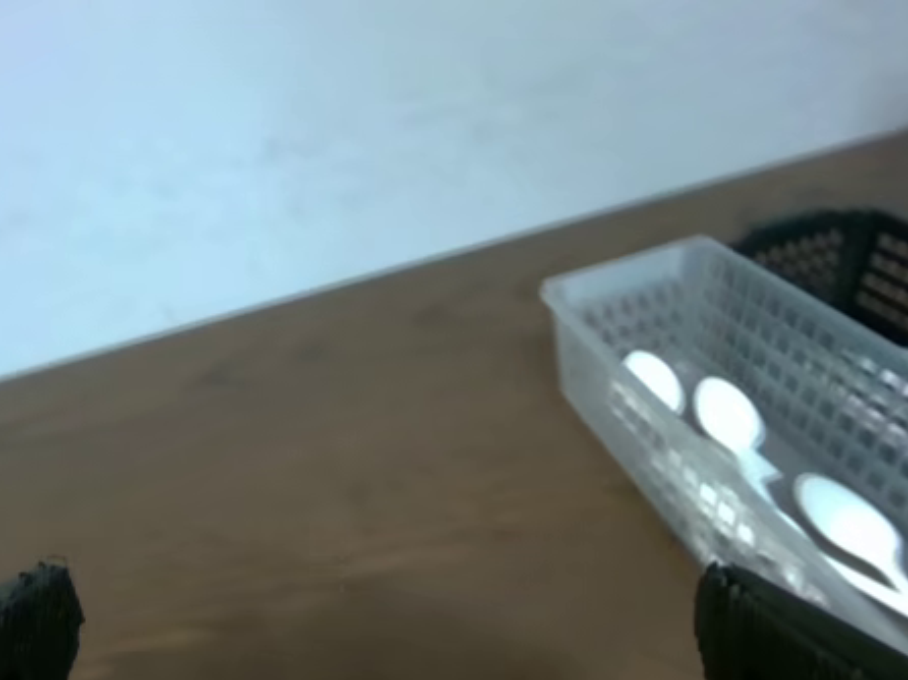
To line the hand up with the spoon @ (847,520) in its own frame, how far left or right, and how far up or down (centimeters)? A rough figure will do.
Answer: 25 cm right, then 16 cm down
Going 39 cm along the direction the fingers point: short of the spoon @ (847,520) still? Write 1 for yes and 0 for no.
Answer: 0
